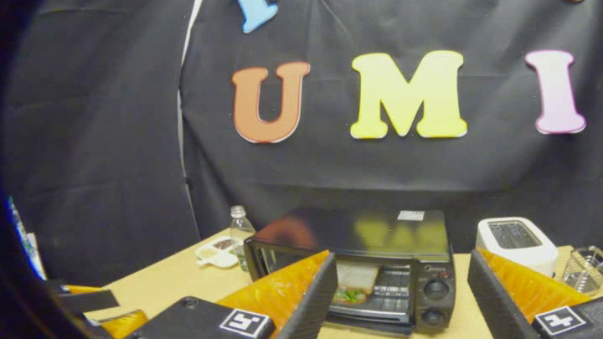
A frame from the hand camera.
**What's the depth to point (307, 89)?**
The estimated depth of point (307, 89) from the camera is 881 mm.

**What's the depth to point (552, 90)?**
The estimated depth of point (552, 90) from the camera is 484 mm.

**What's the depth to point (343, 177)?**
The estimated depth of point (343, 177) from the camera is 850 mm.

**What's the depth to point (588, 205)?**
The estimated depth of point (588, 205) from the camera is 461 mm.

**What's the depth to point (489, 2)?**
The estimated depth of point (489, 2) from the camera is 542 mm.

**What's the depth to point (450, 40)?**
The estimated depth of point (450, 40) from the camera is 642 mm.

